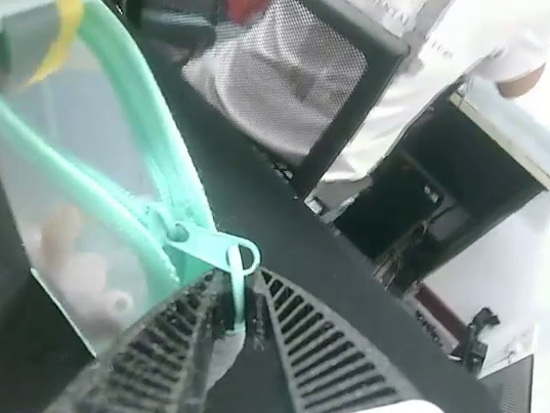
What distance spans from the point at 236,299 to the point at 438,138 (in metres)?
1.399

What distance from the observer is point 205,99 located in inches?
21.42

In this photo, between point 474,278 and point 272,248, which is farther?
point 474,278

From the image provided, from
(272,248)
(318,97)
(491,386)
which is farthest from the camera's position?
(491,386)

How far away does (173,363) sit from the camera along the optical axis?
0.311 ft

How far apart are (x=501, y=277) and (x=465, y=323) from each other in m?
0.238

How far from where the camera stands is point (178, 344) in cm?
10.1

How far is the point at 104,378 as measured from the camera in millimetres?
90

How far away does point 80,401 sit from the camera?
3.33 inches

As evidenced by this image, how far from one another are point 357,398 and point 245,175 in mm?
409

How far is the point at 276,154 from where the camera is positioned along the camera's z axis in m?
0.719

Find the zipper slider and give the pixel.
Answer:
(177,231)

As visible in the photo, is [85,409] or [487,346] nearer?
[85,409]

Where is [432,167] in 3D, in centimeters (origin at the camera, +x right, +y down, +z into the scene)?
(49.7, -12.3, 146.7)

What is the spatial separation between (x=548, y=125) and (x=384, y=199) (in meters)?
0.551

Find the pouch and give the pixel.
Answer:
[55,170]

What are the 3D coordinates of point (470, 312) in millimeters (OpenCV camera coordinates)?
(728, 393, 1724)

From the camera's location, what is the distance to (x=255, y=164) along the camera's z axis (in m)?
0.510

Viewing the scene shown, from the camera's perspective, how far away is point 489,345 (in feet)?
5.312
